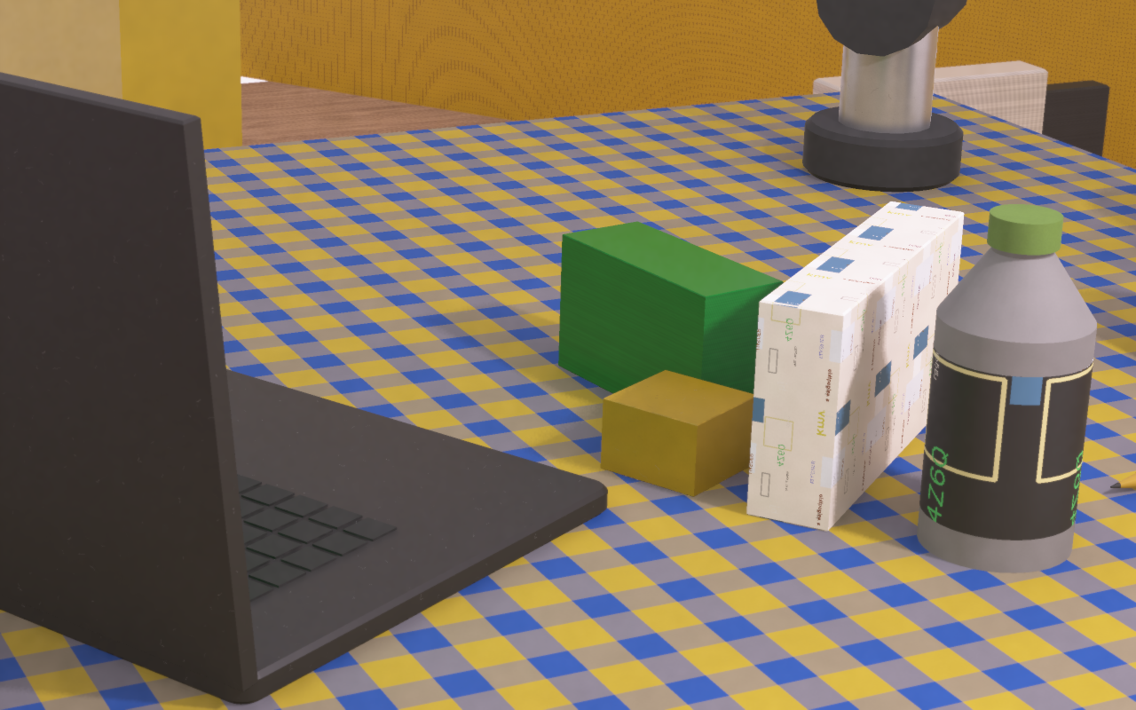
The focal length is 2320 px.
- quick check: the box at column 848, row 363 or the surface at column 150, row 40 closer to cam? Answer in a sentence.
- Checking the box at column 848, row 363 against the surface at column 150, row 40, the one with less depth is the box at column 848, row 363.
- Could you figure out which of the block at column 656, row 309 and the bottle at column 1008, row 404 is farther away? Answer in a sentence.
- From the camera's viewpoint, the farther of the block at column 656, row 309 and the bottle at column 1008, row 404 is the block.
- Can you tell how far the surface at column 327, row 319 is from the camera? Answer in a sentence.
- From where the picture was taken, the surface at column 327, row 319 is about 125.6 cm away.
